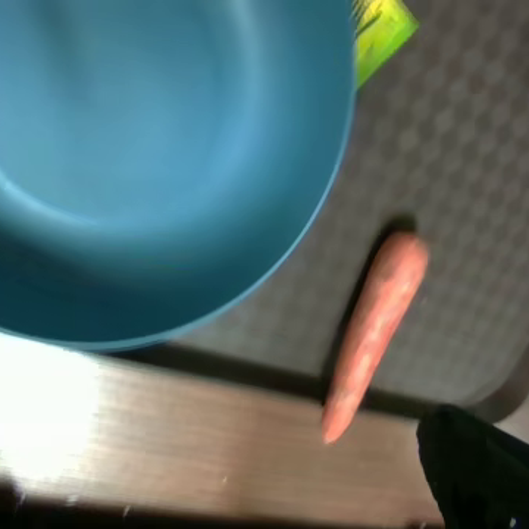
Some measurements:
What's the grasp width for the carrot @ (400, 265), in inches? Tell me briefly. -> It measures about 1 inch.
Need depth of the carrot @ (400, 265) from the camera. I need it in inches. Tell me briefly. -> Maybe 10 inches.
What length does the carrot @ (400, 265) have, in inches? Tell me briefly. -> 5 inches or so.
